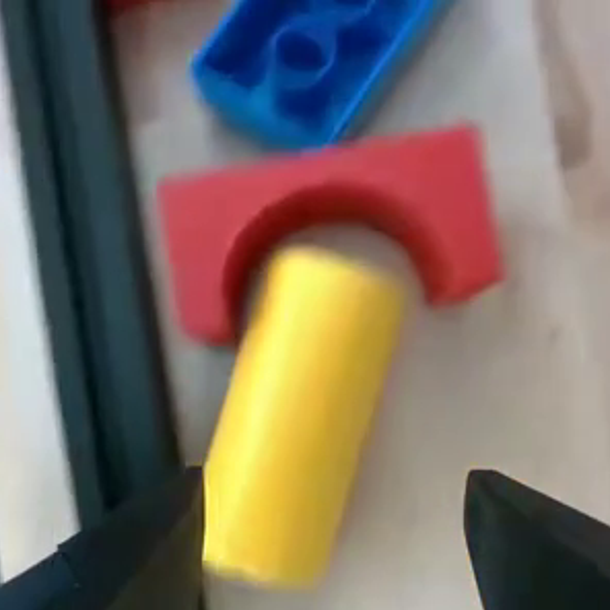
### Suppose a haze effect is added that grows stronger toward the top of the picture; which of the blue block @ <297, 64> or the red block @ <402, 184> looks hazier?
The blue block.

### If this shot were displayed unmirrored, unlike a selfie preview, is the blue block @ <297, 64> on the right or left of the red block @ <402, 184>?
Left.

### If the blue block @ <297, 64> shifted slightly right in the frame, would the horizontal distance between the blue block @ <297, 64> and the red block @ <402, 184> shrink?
Yes.

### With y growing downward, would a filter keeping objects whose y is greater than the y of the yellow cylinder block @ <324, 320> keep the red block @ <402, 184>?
No.

